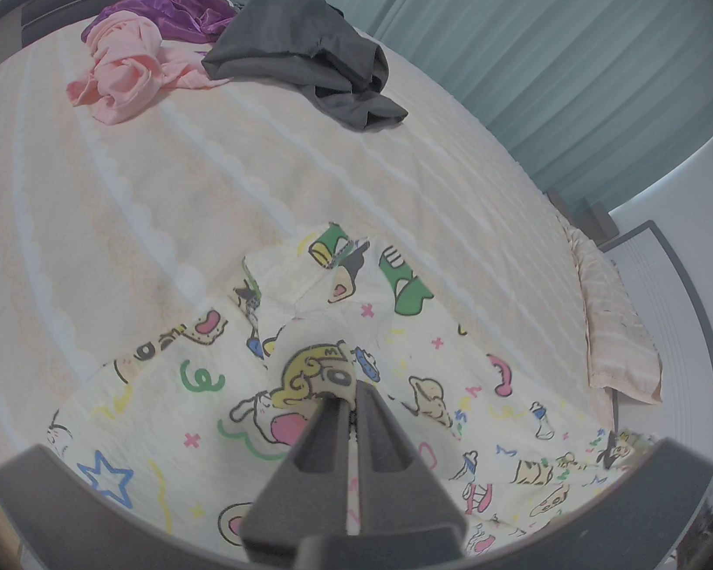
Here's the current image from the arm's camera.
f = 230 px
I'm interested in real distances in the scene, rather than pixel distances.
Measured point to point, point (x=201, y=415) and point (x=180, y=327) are 5cm apart.
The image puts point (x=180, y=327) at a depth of 10cm.
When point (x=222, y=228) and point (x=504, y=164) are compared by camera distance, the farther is point (x=504, y=164).
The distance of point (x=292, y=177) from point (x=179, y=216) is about 9cm.
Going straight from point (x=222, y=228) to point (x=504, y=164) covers 84cm.
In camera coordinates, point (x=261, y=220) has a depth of 14cm.
